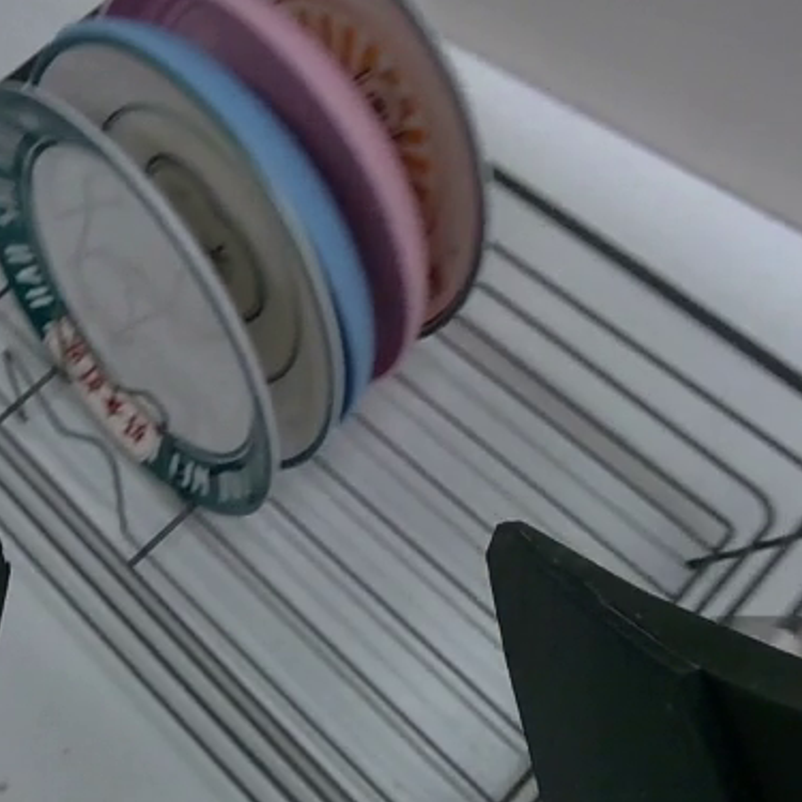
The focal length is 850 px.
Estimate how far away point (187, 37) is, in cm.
30.7
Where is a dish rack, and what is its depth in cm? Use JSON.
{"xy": [317, 638], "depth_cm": 40.3}
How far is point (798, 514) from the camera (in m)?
0.405
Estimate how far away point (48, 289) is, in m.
0.418
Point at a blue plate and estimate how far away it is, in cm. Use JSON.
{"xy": [159, 97], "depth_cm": 30.6}
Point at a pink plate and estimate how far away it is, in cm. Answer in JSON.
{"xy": [221, 18], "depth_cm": 29.4}
